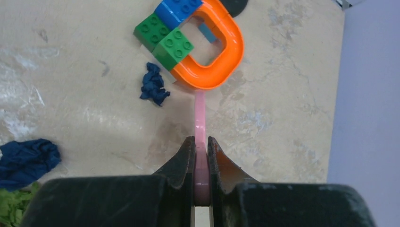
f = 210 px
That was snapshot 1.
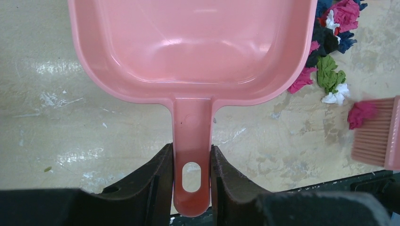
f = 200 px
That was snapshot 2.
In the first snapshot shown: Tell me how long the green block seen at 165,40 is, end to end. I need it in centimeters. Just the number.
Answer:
4.6
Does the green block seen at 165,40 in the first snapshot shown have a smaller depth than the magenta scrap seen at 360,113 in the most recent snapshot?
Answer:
yes
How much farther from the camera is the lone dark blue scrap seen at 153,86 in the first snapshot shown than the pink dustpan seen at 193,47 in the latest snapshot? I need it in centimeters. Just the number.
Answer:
11.8
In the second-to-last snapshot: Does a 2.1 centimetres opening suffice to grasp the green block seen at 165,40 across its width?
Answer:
no
